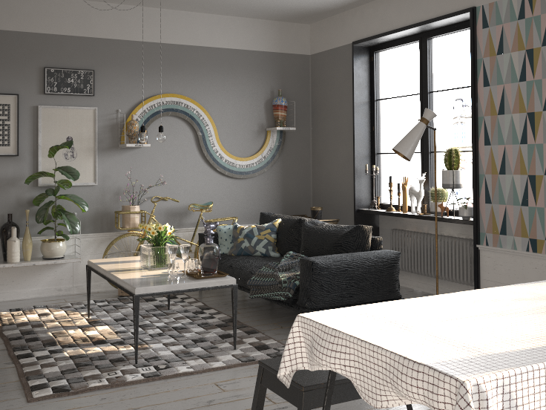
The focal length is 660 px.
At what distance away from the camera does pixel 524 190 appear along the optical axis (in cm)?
515

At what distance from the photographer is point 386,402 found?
1.90 m

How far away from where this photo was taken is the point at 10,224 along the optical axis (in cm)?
632

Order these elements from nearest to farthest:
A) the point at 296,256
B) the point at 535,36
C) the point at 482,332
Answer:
the point at 482,332 → the point at 535,36 → the point at 296,256

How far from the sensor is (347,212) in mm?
7359

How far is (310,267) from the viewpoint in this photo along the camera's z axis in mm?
4916

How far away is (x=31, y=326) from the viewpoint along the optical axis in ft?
17.6

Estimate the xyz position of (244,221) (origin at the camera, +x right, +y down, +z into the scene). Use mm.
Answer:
(-329, 188, 7636)

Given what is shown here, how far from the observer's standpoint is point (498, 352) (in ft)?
6.01

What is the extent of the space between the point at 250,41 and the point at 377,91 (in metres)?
1.62

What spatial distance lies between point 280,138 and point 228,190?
89 cm

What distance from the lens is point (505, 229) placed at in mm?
5345

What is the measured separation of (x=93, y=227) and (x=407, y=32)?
375cm

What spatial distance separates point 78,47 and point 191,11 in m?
1.32

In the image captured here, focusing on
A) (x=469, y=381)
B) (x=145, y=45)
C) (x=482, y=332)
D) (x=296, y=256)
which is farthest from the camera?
(x=145, y=45)

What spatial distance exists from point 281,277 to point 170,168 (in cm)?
257

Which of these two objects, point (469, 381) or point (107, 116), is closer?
point (469, 381)

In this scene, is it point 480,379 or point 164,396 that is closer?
point 480,379

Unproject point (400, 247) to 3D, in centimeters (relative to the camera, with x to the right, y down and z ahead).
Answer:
(132, 44, 684)

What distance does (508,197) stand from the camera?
5.29 m

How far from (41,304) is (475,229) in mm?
4005

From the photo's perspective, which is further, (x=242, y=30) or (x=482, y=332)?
(x=242, y=30)

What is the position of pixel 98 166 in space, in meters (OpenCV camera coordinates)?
(-1.81, -0.40, 6.83)
